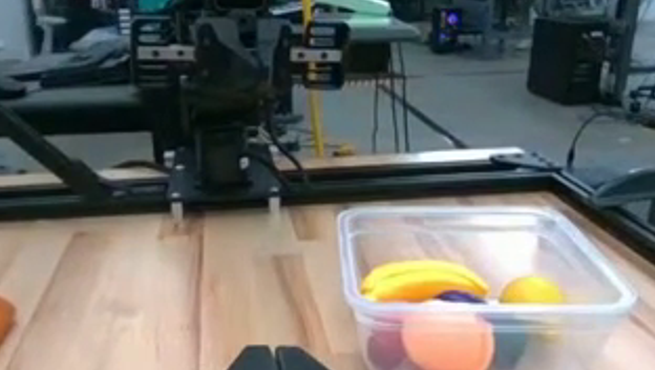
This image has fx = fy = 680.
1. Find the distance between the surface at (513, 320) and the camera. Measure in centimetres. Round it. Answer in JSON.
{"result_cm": 42}
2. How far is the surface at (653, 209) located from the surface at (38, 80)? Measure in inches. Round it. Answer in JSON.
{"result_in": 38}
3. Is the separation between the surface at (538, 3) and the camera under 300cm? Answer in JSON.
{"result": false}
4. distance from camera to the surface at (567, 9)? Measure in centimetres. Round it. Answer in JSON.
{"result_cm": 481}
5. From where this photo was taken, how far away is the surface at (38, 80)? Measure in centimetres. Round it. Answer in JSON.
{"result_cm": 116}
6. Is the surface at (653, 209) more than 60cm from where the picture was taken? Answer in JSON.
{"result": true}
